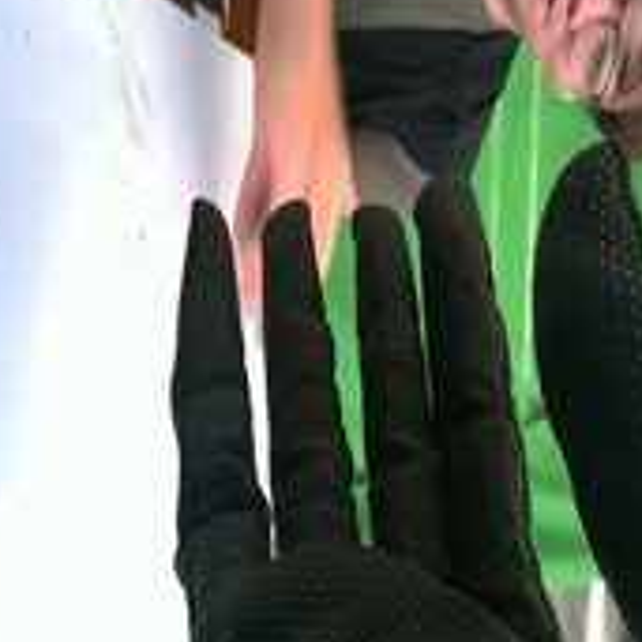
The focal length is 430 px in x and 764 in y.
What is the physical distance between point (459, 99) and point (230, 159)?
22.22 inches

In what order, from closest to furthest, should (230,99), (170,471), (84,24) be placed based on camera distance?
(84,24)
(170,471)
(230,99)

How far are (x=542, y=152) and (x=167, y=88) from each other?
1272mm

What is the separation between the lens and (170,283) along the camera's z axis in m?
0.30

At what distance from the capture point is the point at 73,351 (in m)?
0.22

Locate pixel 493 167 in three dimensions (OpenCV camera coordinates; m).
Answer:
(0.550, -0.275, 1.309)

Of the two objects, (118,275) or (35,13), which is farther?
(118,275)

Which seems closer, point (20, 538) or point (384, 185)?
point (20, 538)

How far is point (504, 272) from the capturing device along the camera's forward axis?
1.33 meters

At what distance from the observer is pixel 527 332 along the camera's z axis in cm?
132.5

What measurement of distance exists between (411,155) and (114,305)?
2.236 feet

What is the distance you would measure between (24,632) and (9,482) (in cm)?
3.8

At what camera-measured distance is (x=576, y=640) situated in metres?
3.30

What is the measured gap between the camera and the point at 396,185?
0.85 meters

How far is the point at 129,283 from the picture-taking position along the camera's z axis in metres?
0.26

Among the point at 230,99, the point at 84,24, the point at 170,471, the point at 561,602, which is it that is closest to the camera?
the point at 84,24

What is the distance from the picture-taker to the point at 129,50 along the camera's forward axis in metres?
0.26

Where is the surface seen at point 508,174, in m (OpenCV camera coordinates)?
(0.596, -0.262, 1.300)

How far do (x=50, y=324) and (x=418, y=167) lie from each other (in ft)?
2.39

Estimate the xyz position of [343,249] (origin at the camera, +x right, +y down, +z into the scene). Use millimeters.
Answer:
(82, -137, 1474)

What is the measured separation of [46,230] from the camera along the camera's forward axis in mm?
206

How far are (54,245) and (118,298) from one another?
4.4cm

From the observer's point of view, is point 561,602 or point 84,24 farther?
point 561,602
